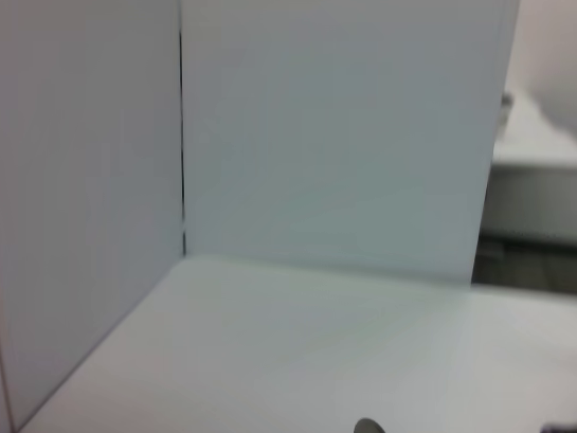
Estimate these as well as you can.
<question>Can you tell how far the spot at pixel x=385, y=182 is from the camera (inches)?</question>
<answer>33.0 in</answer>
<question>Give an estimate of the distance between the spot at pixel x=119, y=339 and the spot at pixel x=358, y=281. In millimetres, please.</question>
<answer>342 mm</answer>
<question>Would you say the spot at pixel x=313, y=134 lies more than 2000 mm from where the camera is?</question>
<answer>no</answer>
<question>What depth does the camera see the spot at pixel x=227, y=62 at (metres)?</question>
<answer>0.825 m</answer>
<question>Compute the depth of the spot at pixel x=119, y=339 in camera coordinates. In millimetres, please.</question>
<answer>707 mm</answer>
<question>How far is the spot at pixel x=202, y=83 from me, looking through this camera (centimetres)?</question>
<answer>84.0 cm</answer>
